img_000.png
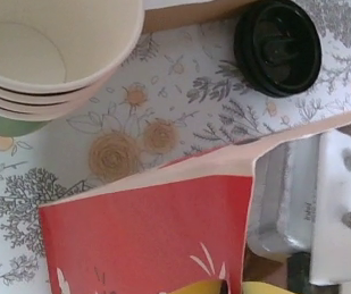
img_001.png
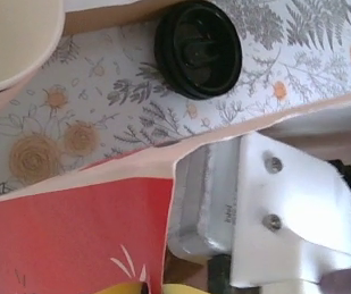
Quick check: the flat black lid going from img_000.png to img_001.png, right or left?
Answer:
left
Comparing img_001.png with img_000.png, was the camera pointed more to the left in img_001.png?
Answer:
no
